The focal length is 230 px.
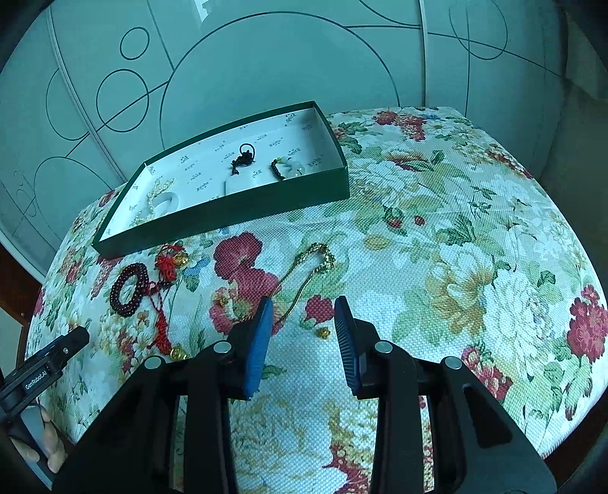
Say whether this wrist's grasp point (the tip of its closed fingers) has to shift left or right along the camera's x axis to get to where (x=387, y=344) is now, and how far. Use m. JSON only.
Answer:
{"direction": "right", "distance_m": 0.029}

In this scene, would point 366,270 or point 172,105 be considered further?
point 172,105

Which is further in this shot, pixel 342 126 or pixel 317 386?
pixel 342 126

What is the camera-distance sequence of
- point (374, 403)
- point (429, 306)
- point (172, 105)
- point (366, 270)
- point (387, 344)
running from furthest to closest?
point (172, 105), point (366, 270), point (429, 306), point (374, 403), point (387, 344)

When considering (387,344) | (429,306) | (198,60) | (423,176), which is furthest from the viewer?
(198,60)

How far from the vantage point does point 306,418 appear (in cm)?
10.9

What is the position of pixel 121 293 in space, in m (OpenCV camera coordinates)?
(-0.207, 0.054, 0.200)

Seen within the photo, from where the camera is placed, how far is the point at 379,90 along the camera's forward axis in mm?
359

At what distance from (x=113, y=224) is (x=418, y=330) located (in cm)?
39.0

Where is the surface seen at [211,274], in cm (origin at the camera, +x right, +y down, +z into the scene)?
(-8.0, 2.5, 19.0)

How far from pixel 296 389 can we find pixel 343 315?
0.207ft

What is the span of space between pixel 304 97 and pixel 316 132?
0.124 metres

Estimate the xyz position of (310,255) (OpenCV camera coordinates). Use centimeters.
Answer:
(0.5, 0.8, 18.2)

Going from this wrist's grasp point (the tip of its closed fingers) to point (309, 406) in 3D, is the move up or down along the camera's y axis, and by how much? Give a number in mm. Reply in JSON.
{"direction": "down", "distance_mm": 58}

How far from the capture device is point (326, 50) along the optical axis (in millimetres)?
298

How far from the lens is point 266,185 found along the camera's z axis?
19.0 cm

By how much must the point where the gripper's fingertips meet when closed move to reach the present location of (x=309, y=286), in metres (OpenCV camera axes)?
(0.002, -0.007, 0.036)

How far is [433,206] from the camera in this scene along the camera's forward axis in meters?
0.188

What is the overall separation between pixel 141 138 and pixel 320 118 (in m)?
0.390

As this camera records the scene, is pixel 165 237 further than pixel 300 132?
No

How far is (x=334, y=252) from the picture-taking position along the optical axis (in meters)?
0.179

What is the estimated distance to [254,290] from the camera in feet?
0.564

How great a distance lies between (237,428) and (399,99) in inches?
21.08

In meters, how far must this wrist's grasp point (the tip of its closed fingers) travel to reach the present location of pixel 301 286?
0.037

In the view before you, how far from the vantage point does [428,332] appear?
0.412 ft

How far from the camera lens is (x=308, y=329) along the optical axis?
145 millimetres

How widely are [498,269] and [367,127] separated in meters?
0.261
